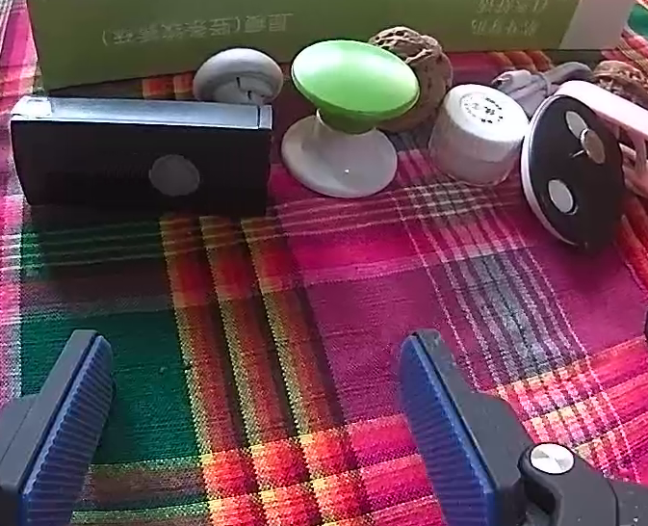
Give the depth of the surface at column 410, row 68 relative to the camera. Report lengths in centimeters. 15.7 centimeters
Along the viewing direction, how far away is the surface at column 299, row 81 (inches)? 5.6 inches
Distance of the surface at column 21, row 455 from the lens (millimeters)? 74 millimeters
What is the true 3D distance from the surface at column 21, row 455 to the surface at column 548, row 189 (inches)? 5.4 inches
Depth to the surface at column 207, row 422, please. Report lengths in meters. 0.120 meters
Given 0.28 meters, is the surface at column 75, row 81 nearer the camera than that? Yes
